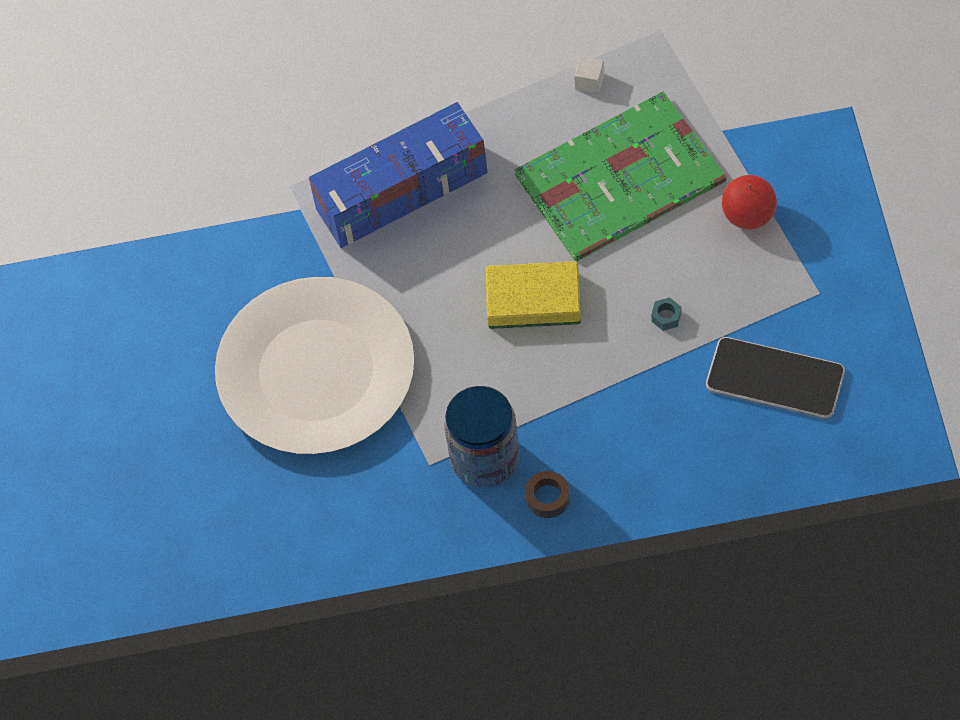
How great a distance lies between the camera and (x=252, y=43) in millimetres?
4620

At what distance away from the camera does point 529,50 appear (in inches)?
180.15

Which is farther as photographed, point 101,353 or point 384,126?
point 384,126

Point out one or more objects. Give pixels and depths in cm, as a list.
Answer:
- sponge [533, 295]: 325.5 cm
- box [399, 174]: 329.1 cm

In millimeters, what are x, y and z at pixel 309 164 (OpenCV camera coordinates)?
(-278, -319, 4500)

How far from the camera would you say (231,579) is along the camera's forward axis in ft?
10.31

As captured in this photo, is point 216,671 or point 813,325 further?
point 813,325

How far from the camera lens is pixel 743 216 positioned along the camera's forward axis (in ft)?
10.72

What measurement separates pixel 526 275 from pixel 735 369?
0.27 m

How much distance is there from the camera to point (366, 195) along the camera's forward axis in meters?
3.28

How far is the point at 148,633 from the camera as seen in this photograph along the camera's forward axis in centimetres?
269.7

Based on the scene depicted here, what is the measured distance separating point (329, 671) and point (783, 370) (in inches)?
28.07

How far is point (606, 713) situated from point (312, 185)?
2.404 ft

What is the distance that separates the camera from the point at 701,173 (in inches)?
131.45

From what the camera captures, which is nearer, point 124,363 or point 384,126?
point 124,363

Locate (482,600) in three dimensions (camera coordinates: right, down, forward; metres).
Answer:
(0.002, 0.237, 2.723)

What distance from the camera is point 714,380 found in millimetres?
3210

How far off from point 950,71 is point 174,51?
1286 mm
